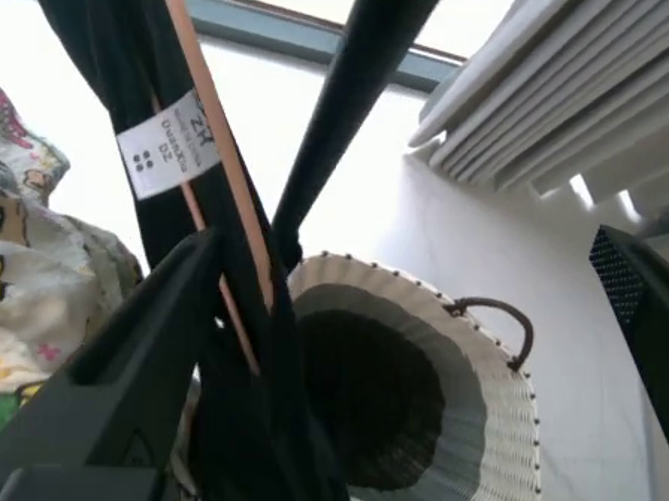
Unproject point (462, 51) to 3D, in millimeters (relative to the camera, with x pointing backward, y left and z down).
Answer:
(-1175, -320, -500)

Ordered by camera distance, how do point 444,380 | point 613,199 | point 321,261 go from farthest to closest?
point 613,199, point 444,380, point 321,261

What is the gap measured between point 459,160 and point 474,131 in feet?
0.379

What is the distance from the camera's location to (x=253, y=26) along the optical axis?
3.445 feet

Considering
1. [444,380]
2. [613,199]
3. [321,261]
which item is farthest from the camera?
[613,199]

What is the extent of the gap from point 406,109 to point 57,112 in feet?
2.544

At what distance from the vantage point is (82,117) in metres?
1.006

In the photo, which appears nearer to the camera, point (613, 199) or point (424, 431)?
point (424, 431)

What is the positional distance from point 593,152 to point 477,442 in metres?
0.690

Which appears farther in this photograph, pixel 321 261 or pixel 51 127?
pixel 51 127

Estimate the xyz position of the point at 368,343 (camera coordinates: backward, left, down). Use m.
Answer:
(-0.995, -0.071, 0.192)

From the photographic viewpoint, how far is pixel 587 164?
3.556 feet

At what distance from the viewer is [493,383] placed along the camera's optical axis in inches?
30.52

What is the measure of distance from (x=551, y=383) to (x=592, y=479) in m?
0.259

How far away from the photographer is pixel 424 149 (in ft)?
3.973

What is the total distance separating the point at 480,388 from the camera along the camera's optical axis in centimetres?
81.8

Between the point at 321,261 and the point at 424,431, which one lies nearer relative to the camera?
the point at 321,261

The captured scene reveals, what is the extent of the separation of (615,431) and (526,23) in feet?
3.392

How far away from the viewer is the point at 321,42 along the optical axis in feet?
3.624

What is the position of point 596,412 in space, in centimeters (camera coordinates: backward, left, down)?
(-118.5, -67.5, 41.7)

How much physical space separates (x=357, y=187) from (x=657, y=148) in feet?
2.308

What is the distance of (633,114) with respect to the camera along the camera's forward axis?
877mm

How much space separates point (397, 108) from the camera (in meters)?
1.206
